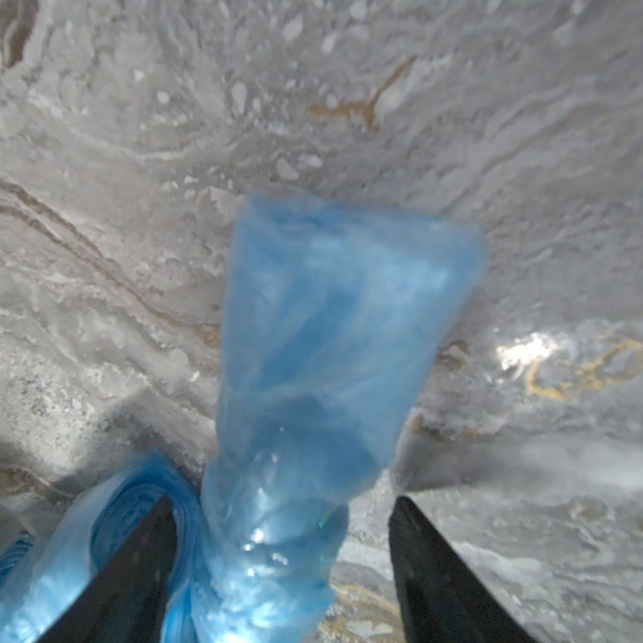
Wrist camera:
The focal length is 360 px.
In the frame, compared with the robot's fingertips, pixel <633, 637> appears lower.
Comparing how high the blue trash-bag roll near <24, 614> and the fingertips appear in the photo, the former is lower.
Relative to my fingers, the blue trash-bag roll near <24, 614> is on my left.
